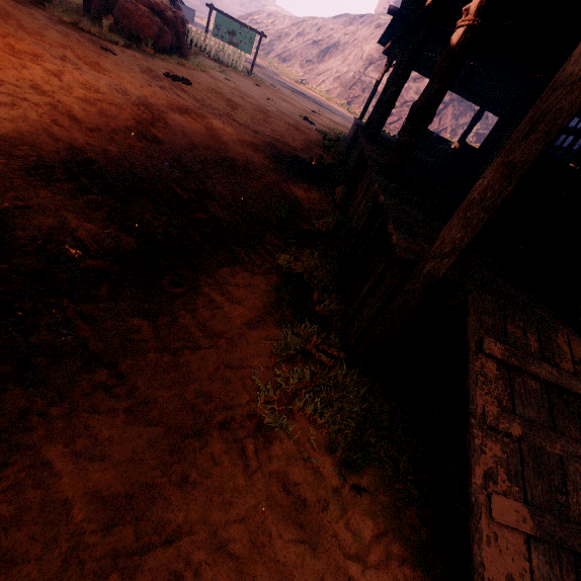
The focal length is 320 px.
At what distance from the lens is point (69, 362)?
5.81ft

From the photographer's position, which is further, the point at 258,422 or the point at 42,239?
the point at 42,239

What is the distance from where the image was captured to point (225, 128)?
7015 mm

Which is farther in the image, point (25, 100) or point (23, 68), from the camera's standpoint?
point (23, 68)

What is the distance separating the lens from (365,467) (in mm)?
1943

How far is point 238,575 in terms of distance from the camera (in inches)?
53.1

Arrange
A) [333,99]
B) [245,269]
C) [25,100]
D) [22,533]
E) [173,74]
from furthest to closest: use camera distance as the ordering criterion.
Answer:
[333,99] > [173,74] > [25,100] > [245,269] > [22,533]

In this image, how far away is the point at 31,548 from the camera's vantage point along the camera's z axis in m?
1.20

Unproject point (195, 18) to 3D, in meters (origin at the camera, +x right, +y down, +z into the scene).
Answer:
(-16.43, -47.42, 56.18)

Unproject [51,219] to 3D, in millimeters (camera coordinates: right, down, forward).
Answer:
(-1859, -558, 2579)

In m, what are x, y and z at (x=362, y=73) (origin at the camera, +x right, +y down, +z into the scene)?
(9.48, -28.32, 41.36)

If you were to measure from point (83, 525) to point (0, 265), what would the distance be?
5.46ft

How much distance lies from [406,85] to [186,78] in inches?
1516

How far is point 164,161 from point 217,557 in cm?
431

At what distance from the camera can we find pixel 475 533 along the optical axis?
147 centimetres

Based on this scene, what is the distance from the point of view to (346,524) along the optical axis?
1.66 meters

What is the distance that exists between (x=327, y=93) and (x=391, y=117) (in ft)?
30.6

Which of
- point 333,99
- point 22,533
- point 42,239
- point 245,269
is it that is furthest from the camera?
point 333,99

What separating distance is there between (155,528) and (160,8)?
48.4ft

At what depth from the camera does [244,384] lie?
2076 mm

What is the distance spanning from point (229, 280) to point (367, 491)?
1861 mm

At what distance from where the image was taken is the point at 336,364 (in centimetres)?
254
